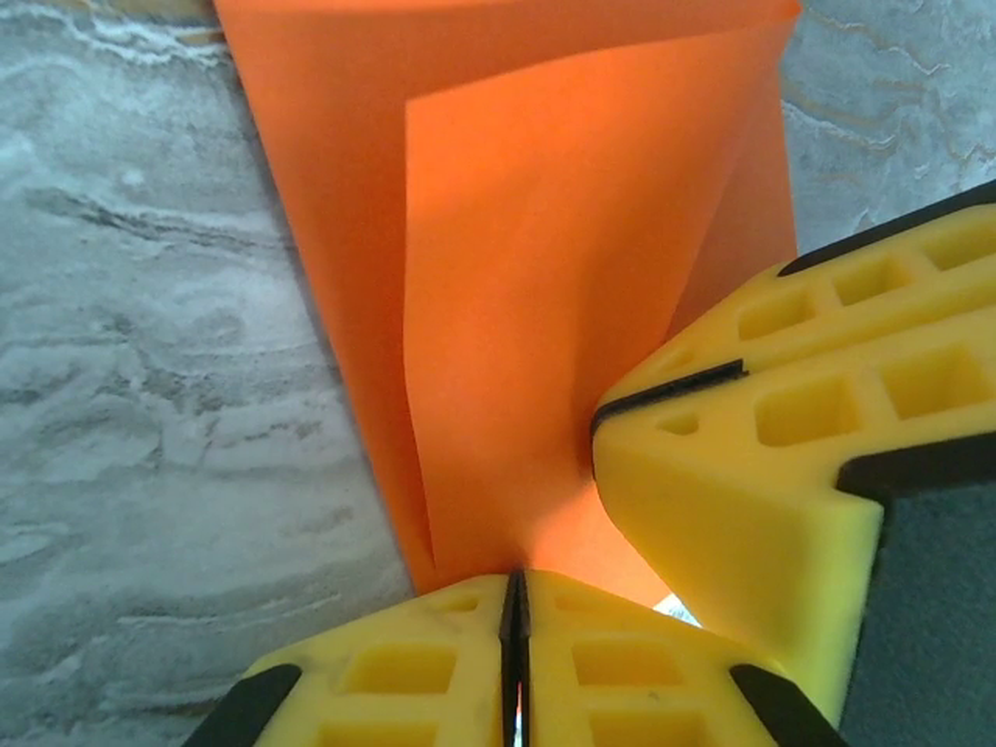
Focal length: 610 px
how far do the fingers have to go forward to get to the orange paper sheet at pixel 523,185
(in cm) 1.6
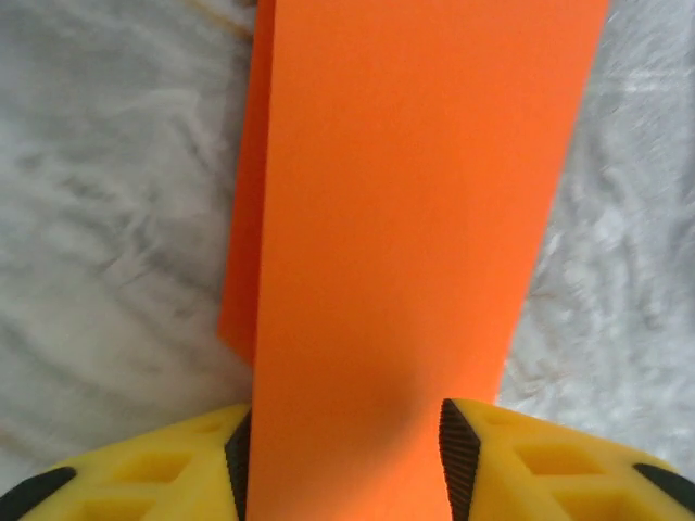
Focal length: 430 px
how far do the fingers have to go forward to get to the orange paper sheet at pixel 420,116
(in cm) 2.3
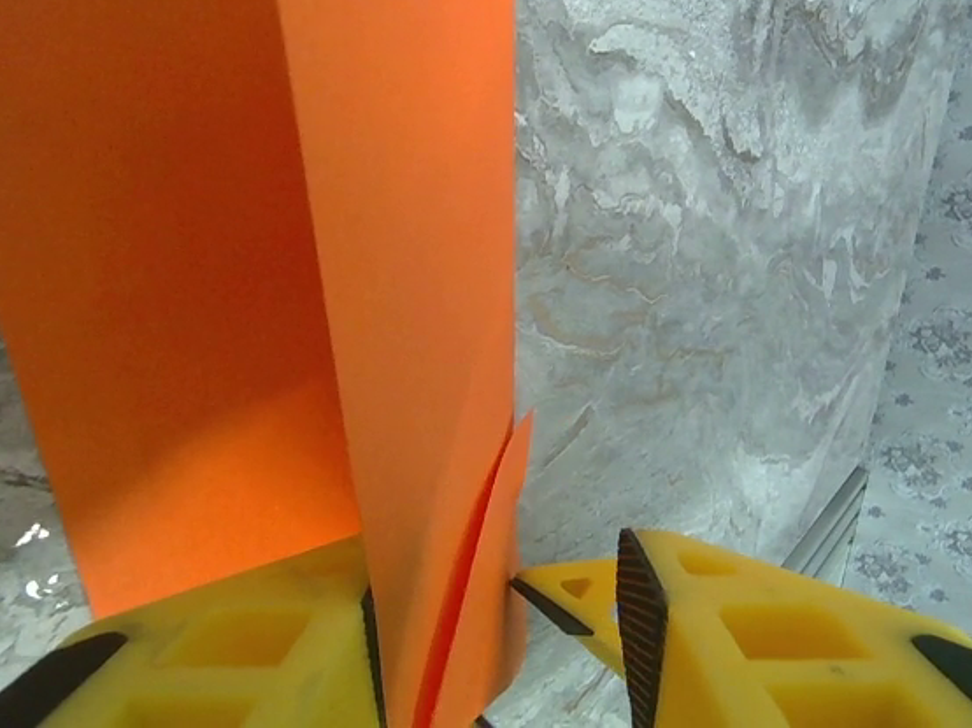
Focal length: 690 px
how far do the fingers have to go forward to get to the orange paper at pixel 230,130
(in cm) 2.9
